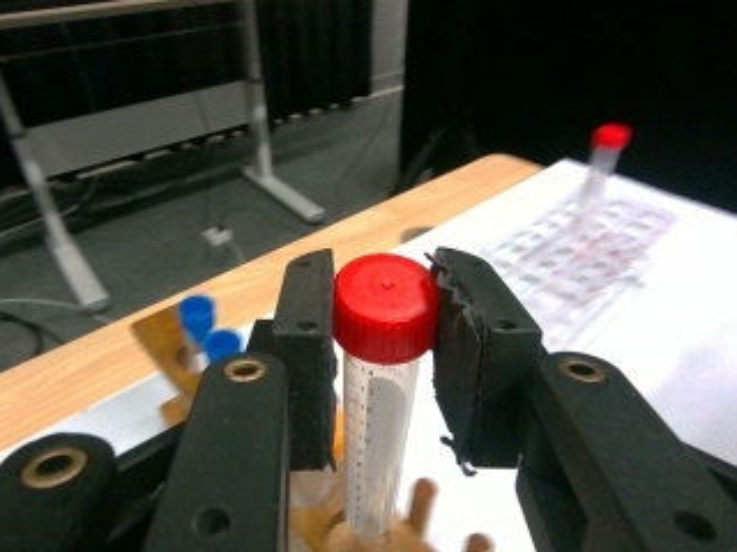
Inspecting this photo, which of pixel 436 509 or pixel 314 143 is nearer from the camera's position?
pixel 436 509

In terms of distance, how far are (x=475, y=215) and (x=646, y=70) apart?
0.754 m

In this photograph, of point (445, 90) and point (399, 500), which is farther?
point (445, 90)

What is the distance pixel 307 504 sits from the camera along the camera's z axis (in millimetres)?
188

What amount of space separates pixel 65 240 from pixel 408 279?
66.15 inches

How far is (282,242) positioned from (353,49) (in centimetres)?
135.8

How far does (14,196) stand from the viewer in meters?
1.800

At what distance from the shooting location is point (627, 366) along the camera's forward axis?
0.369 metres

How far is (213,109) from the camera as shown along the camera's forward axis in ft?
5.484

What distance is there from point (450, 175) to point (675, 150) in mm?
648

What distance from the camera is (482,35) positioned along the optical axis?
55.52 inches

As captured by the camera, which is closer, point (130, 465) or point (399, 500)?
point (130, 465)

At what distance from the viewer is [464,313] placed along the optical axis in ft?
0.264

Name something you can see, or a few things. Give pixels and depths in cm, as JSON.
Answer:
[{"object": "red-capped tube", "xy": [383, 380], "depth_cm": 9.5}]

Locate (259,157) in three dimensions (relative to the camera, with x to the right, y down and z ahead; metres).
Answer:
(-0.406, -0.438, 1.827)

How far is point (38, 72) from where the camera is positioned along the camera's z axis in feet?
5.079

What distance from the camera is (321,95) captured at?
2.488 m

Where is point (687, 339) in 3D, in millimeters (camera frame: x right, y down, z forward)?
(241, 48, 394)
